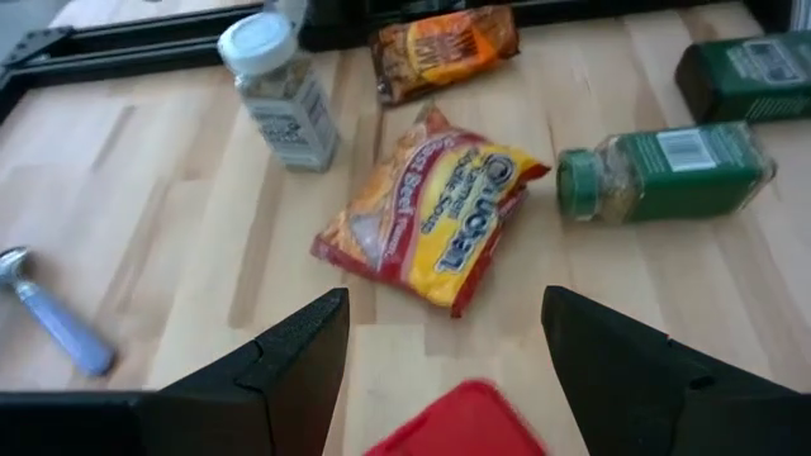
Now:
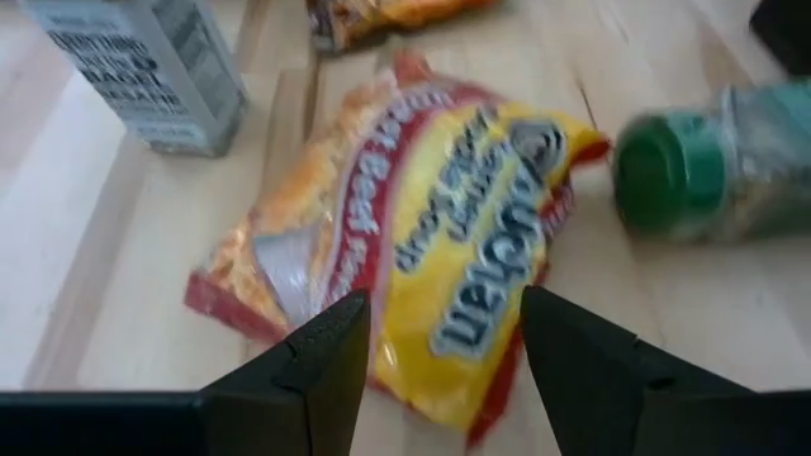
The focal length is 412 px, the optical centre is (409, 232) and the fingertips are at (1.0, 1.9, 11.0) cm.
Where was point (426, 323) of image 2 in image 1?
[433, 258]
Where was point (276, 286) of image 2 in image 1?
[361, 242]
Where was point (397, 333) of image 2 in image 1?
[420, 262]
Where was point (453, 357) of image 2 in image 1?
[446, 273]
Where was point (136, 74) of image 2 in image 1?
[287, 131]
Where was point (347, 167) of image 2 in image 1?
[398, 180]
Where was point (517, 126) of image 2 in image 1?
[489, 158]
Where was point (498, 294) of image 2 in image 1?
[470, 244]
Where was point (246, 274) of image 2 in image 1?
[345, 236]
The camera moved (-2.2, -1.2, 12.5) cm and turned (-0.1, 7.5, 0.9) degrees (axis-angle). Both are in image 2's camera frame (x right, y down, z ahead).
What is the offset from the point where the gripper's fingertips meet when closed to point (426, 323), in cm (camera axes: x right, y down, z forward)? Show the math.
Same point in image 1: (433, 258)
Lens distortion: small
With the camera's turn undone = (433, 258) rotated by (0.1, -7.5, -0.9) degrees = (379, 257)
Shift in y = 257 - 323 = -66 px
Pixels from centre = 257 - 232 = 25 px
Depth = (focal length * move down - pixels from centre * move ahead) / shift = (412 * (-1.2) - 25 * 12.5) / (-66) = (-494.4 - 312.5) / (-66) = -806.9 / (-66) = 12.2 cm
Right of the camera = (x - centre x) * depth / focal length = (426 - 409) * 12.2 / 412 = 0.5 cm
Down from the camera = (y - centre y) * depth / focal length = (323 - 232) * 12.2 / 412 = 2.7 cm
Offset = (right, down, depth) - fingertips = (0.5, 2.7, 12.2) - (1.0, 1.9, 11.0) = (-0.5, 0.8, 1.2) cm
Between the fingers? maybe
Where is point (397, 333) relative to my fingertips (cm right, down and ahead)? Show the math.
Same point in image 1: (420, 262)
Lens distortion: small
With the camera's turn undone = (420, 262) rotated by (0.1, -7.5, -0.9) degrees = (366, 262)
Shift in y = 262 - 333 = -71 px
Pixels from centre = 262 - 232 = 30 px
Depth = (focal length * move down - pixels from centre * move ahead) / shift = (412 * (-1.2) - 30 * 12.5) / (-71) = (-494.4 - 375) / (-71) = -869.4 / (-71) = 12.2 cm
Right of the camera = (x - centre x) * depth / focal length = (397 - 409) * 12.2 / 412 = -0.4 cm
Down from the camera = (y - centre y) * depth / focal length = (333 - 232) * 12.2 / 412 = 3.0 cm
Offset = (right, down, depth) - fingertips = (-0.4, 3.0, 12.2) - (1.0, 1.9, 11.0) = (-1.4, 1.1, 1.2) cm
Between the fingers? maybe
